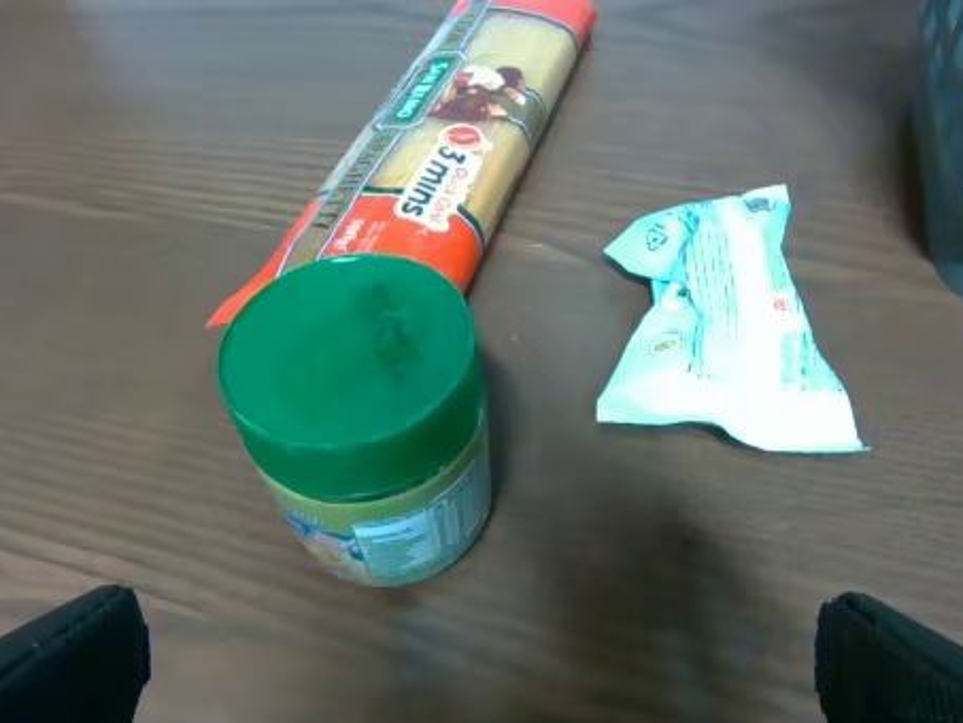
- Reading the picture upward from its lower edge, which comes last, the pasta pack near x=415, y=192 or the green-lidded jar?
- The pasta pack.
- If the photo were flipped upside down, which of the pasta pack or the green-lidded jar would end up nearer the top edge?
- The green-lidded jar.
